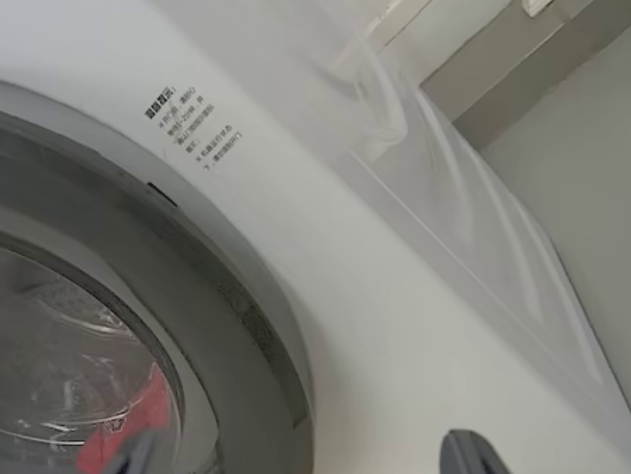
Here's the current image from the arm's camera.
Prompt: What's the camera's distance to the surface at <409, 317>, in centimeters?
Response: Approx. 45.7 centimeters

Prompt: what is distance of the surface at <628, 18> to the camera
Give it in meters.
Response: Approx. 1.172 meters

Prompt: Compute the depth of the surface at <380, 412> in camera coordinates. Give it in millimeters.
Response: Approx. 499 millimeters

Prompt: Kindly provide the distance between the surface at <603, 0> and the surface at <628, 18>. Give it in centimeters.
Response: Approx. 5.0 centimeters

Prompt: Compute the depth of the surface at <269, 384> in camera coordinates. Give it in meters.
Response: Approx. 0.426 meters

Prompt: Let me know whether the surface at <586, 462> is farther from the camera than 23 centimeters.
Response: Yes

